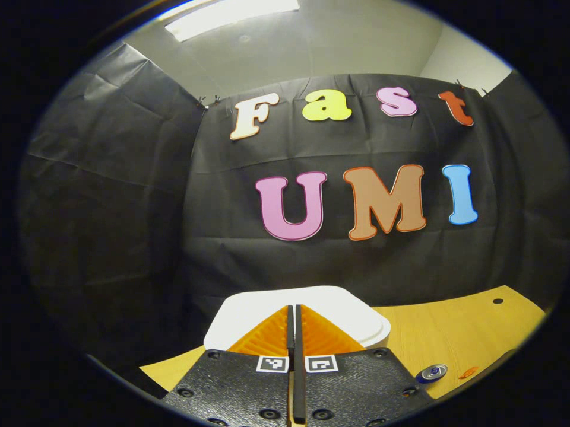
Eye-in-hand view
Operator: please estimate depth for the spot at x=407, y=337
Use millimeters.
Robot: 328
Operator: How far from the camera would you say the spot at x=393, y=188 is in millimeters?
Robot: 586
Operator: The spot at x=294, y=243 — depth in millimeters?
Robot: 708
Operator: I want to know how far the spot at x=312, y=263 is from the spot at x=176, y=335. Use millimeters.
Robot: 779
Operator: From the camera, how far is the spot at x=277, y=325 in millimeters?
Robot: 111
